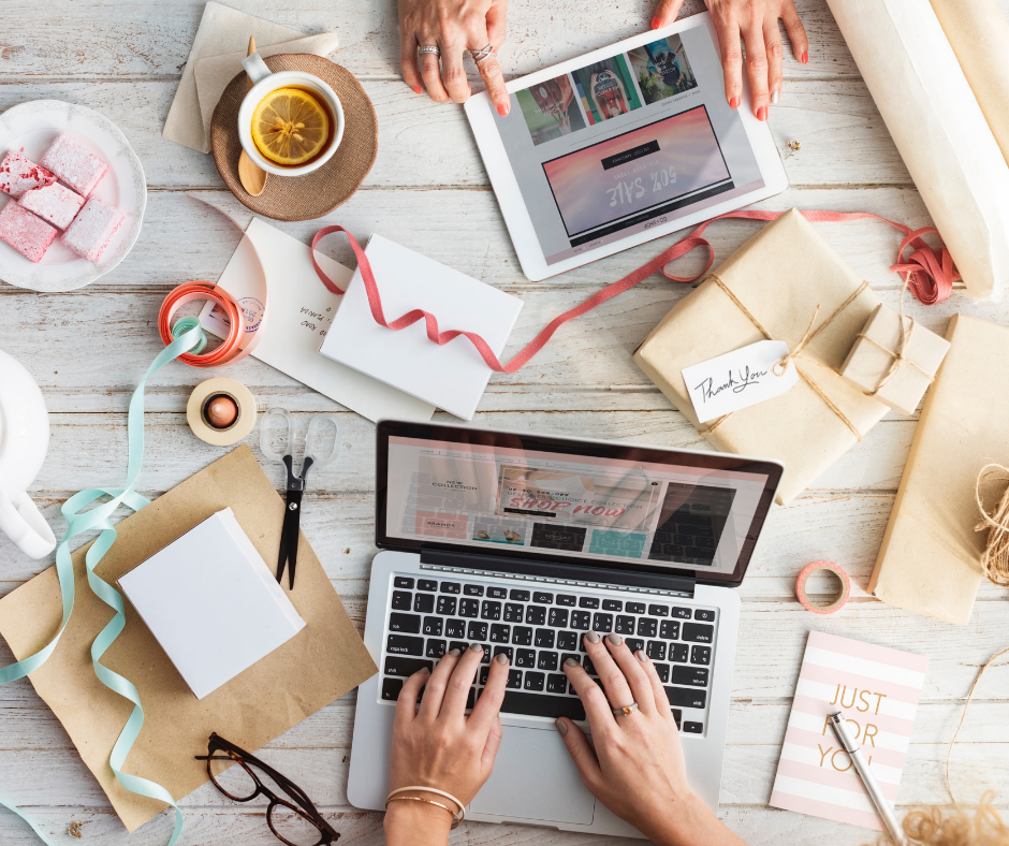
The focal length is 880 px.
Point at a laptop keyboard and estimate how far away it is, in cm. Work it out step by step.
Location: (545, 639)
Endpoints: (388, 623), (713, 658)
Apparent size = √((713 − 388)² + (658 − 623)²) = 327 px
True size ≈ 27.9 cm
Depth = focal length × true size / apparent size = 880 × 27.9 / 327 = 75.1 cm
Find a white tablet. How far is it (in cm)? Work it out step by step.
Location: (620, 147)
Endpoints: (495, 186), (749, 108)
Apparent size = √((749 − 495)² + (186 − 108)²) = 266 px
True size ≈ 23.1 cm
Depth = focal length × true size / apparent size = 880 × 23.1 / 266 = 76.4 cm
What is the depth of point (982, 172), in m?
0.729
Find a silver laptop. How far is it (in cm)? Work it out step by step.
Location: (553, 588)
Endpoints: (369, 650), (762, 524)
Apparent size = √((762 − 369)² + (650 − 524)²) = 413 px
True size ≈ 34.8 cm
Depth = focal length × true size / apparent size = 880 × 34.8 / 413 = 74.2 cm
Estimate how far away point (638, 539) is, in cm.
72.1
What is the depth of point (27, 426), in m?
0.712
